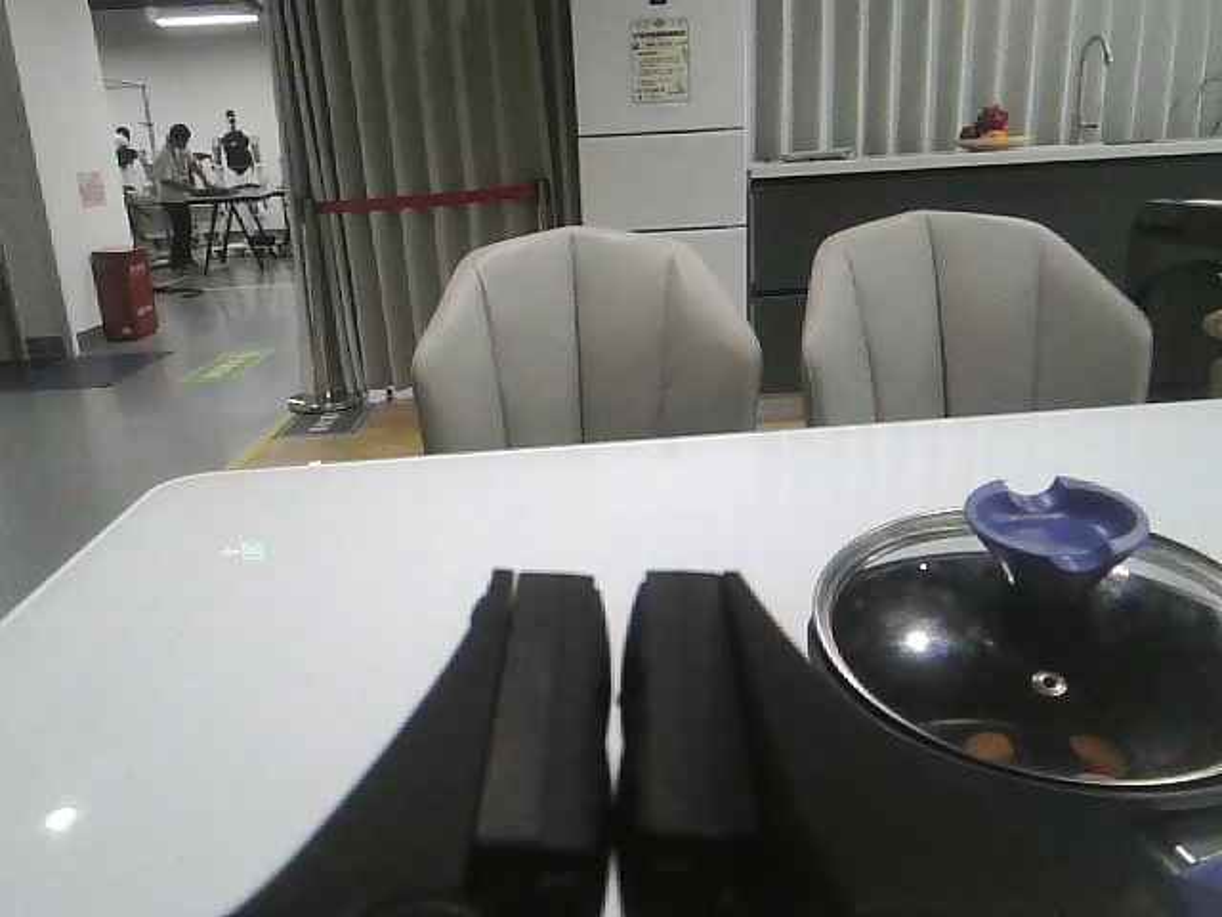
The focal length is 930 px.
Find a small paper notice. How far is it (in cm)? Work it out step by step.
Position in the image: (659, 42)
Edge pixels: (631, 60), (690, 60)
Span in the image = 690 - 631 = 59 px
Physical span: about 19.1 cm
Distance from the camera = focal length * physical span / span in the image = 930 * 19.1 / 59 = 301.1 cm
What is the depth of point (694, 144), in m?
3.113
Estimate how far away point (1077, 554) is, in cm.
31.7
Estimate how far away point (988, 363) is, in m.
1.361
